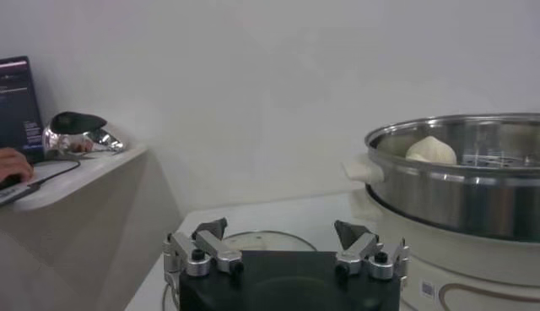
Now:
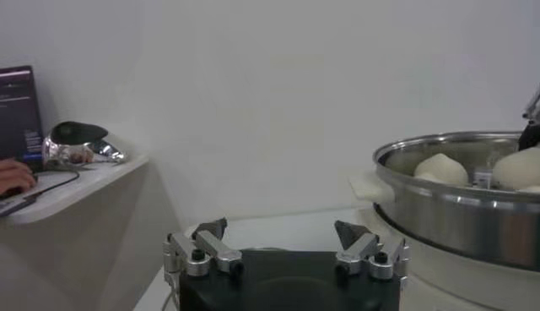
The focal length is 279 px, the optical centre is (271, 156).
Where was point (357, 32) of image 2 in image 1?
[351, 17]
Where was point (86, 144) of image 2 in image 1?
[85, 134]
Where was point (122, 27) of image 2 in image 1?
[117, 16]
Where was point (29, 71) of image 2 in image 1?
[26, 61]
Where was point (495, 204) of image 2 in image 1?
[478, 179]
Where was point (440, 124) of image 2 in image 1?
[434, 109]
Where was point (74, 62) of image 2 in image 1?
[70, 52]
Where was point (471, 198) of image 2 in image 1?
[456, 175]
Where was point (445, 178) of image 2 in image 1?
[434, 159]
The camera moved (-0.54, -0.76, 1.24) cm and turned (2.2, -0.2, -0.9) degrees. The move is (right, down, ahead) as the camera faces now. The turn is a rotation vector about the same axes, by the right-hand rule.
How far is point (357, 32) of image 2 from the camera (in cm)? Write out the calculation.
Match in image 1: (351, 17)
Lens distortion: small
Corrected for the turn = (351, 17) rotated by (-2.2, 0.2, 0.9) degrees = (353, 31)
Disparity in x = 353 - 357 = -4 px, too small to triangulate
Estimated depth ≈ 63.9 cm
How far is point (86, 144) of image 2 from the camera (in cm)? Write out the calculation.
Match in image 1: (85, 134)
Lens distortion: small
Corrected for the turn = (85, 134) rotated by (-2.2, 0.2, 0.9) degrees = (87, 142)
Disparity in y = 142 - 144 = -2 px, too small to triangulate
Estimated depth ≈ 64.7 cm
